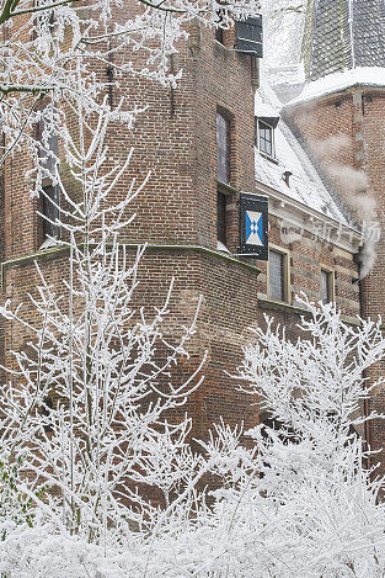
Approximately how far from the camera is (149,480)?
20.7ft

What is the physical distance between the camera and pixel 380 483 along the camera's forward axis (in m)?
7.60

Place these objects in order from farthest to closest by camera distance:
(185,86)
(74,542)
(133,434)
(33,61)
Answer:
(185,86)
(33,61)
(133,434)
(74,542)

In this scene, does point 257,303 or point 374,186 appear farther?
point 374,186

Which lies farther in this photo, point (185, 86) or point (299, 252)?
point (299, 252)

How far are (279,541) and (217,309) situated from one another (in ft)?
30.2

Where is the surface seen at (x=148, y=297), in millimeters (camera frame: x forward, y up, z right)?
(13612, -119, -623)

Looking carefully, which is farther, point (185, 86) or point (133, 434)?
point (185, 86)

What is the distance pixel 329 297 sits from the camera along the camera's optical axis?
2174 centimetres

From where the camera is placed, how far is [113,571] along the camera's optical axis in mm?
4551

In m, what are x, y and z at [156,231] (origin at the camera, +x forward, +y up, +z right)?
(13.81, 0.83, -0.51)

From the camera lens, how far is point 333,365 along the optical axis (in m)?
11.6

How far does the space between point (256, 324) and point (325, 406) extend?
4.19 m

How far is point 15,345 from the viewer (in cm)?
1432

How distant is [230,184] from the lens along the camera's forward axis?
16052 millimetres

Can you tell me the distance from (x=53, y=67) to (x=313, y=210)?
1307 cm

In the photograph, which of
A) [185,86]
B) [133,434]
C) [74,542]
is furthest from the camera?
[185,86]

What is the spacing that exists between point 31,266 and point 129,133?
2453 mm

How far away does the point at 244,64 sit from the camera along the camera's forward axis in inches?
655

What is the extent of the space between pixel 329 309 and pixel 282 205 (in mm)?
6836

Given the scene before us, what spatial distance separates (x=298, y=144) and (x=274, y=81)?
282cm

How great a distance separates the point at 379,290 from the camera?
22.8 m

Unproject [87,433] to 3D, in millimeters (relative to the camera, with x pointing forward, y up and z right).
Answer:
(5978, -881, -643)
